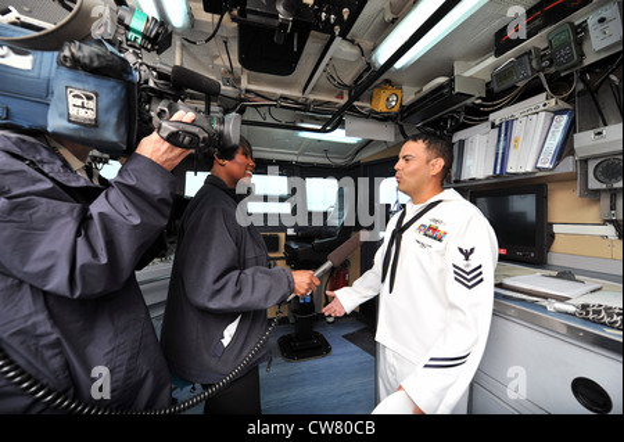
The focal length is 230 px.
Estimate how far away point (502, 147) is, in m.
1.063
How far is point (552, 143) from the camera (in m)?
0.804
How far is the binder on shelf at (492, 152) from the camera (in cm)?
113.2
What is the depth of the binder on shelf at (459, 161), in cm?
133.3
